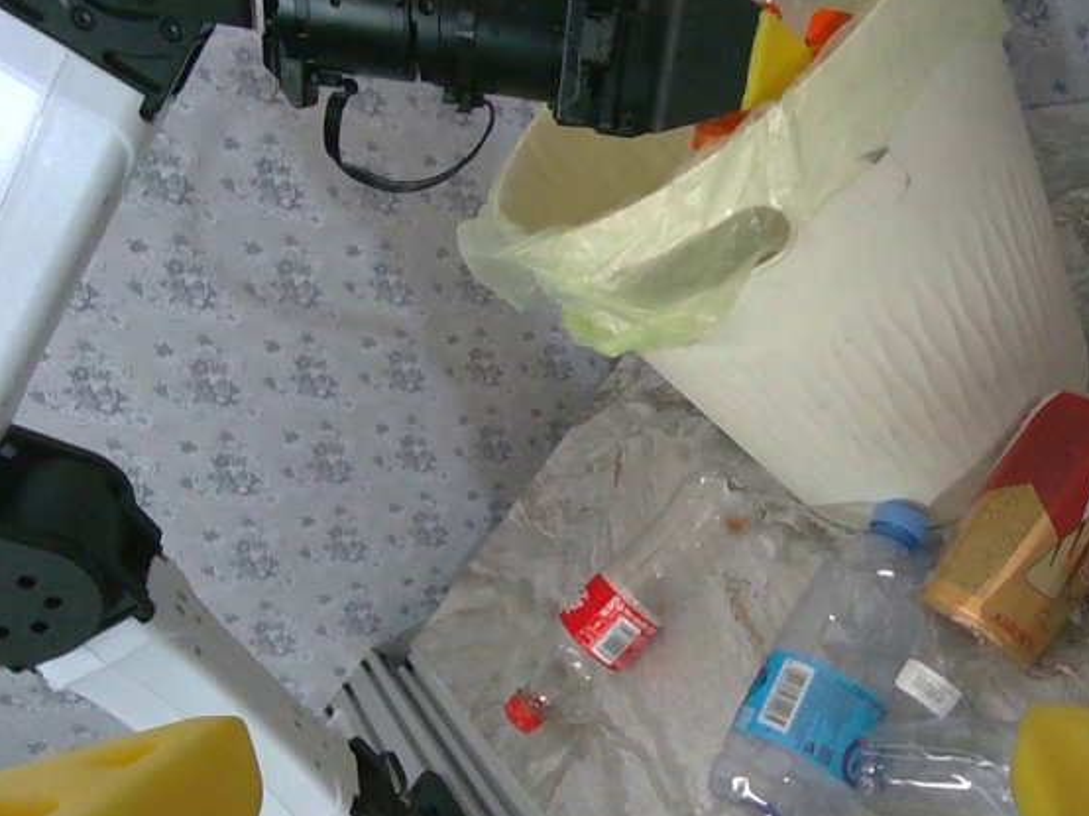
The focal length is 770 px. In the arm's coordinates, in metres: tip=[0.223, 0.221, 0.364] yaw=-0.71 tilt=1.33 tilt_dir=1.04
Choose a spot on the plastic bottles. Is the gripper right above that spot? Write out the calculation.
Plastic bottles: at (824, 700)
Where the gripper would land: below the picture
Gap right in the picture: about -0.080 m
Gap up in the picture: about 0.158 m
Picture right, in the arm's axes = (cos(yaw), sin(yaw)) = (cos(-0.71), sin(-0.71)) = (0.758, -0.652)
Picture up, in the arm's axes = (-sin(yaw), cos(yaw)) = (0.652, 0.758)
Move = gap right * picture right + gap up * picture up = -0.080 * (0.758, -0.652) + 0.158 * (0.652, 0.758) = (0.042, 0.172) m
Target = tip + move = (0.223, 0.221) + (0.042, 0.172) = (0.265, 0.393) m
Length of the move = sqrt(0.042^2 + 0.172^2) = 0.177 m
Lined up (within 0.02 m)? 0.177 >= 0.02, so no
